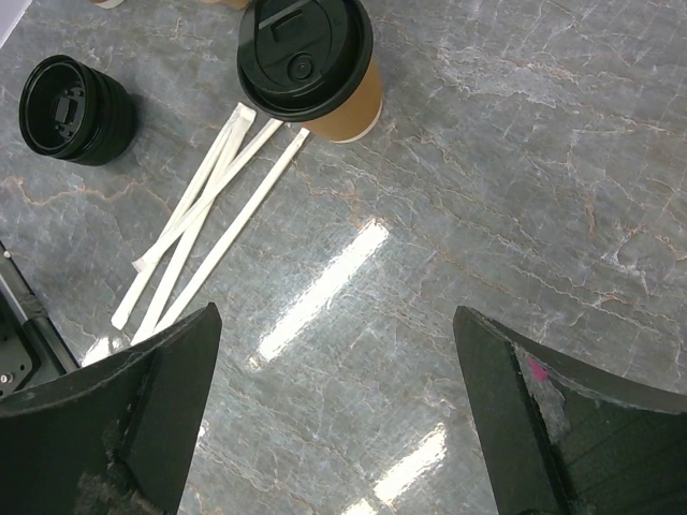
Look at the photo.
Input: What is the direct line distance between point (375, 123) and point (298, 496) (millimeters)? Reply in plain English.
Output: Close to 303 mm.
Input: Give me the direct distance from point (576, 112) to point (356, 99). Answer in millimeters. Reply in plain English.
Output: ~156 mm
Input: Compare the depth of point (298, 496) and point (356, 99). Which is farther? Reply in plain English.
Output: Point (298, 496) lies farther out.
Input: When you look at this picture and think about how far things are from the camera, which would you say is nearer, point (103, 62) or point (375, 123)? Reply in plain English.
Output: That's point (375, 123).
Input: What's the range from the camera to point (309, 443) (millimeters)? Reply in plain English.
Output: Close to 333 mm.
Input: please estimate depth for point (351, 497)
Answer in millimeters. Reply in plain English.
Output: I'd say 320 mm.
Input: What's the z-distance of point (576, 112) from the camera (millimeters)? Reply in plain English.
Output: That's 290 mm.
